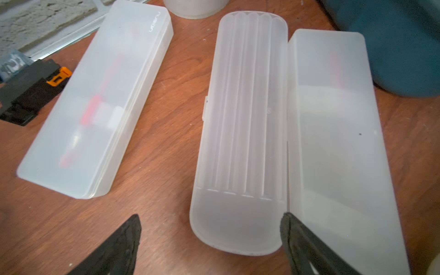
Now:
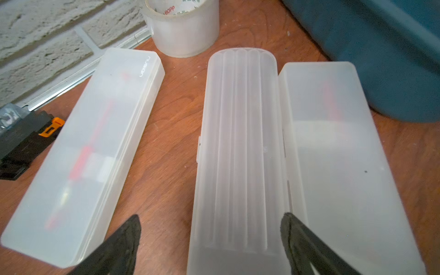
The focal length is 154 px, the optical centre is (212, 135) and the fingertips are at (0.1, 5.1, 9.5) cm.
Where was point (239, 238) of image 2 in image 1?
[238, 185]
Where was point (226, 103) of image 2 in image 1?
[235, 65]
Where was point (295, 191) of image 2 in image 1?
[293, 152]
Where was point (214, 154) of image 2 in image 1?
[220, 112]
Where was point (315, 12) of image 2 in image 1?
out of view
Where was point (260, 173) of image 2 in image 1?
[262, 132]
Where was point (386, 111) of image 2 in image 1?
[387, 85]
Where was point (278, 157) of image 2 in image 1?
[280, 119]
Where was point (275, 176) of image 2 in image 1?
[276, 136]
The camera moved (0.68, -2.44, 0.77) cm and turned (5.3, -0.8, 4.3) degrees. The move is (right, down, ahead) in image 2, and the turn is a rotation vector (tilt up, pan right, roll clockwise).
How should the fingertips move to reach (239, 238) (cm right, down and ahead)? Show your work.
Same point in image 1: (238, 185)
Lens distortion: small
Corrected for the turn = (238, 185) rotated by (-5.3, 0.8, -4.3) degrees = (246, 199)
Shift in y = 199 - 238 = -39 px
Pixels from centre = 199 - 135 = 64 px
Depth = (focal length * move down - pixels from centre * move ahead) / shift = (154 * (-2.44) - 64 * 0.77) / (-39) = (-375.76 - 49.28) / (-39) = -425.04 / (-39) = 10.9 cm
Right of the camera: about 1.9 cm
Down from the camera: about 6.9 cm
Offset = (right, down, depth) - fingertips = (1.9, 6.9, 10.9) - (0.1, 5.1, 9.5) = (1.8, 1.8, 1.4) cm
Between the fingers? no
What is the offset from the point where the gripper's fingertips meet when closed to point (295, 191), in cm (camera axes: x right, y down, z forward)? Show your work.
Same point in image 1: (293, 152)
Lens distortion: small
Corrected for the turn = (293, 152) rotated by (-5.3, 0.8, -4.3) degrees = (298, 160)
Shift in y = 160 - 191 = -31 px
Pixels from centre = 160 - 135 = 25 px
Depth = (focal length * move down - pixels from centre * move ahead) / shift = (154 * (-2.44) - 25 * 0.77) / (-31) = (-375.76 - 19.25) / (-31) = -395.01 / (-31) = 12.7 cm
Right of the camera: about 6.8 cm
Down from the camera: about 4.4 cm
Offset = (right, down, depth) - fingertips = (6.8, 4.4, 12.7) - (0.1, 5.1, 9.5) = (6.7, -0.7, 3.2) cm
Between the fingers? no
